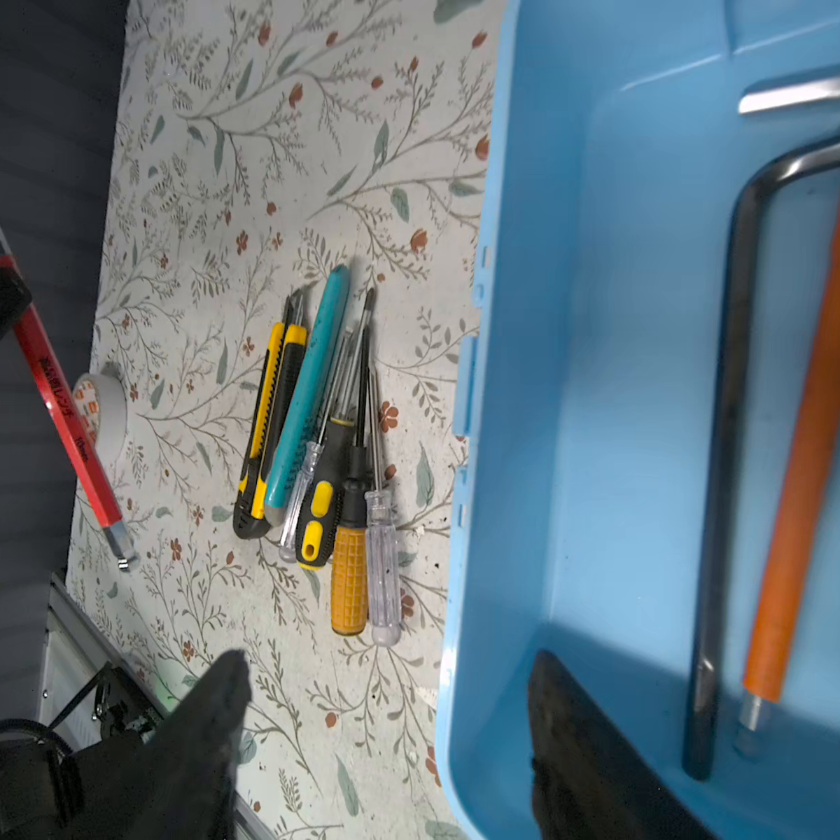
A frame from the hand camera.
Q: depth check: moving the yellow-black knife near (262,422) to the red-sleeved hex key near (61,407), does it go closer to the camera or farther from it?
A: closer
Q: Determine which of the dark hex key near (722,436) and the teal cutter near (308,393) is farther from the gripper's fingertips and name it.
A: the teal cutter
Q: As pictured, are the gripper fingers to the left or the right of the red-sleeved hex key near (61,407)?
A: right
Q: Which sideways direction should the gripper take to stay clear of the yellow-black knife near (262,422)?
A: right
